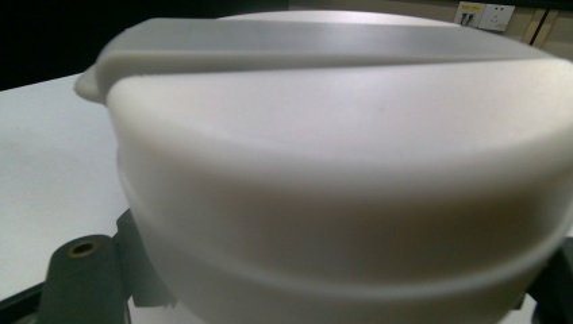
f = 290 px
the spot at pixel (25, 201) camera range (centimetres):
18.3
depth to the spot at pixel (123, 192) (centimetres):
19.2
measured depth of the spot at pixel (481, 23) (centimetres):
105.5
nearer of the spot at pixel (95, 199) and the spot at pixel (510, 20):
spot at pixel (95, 199)
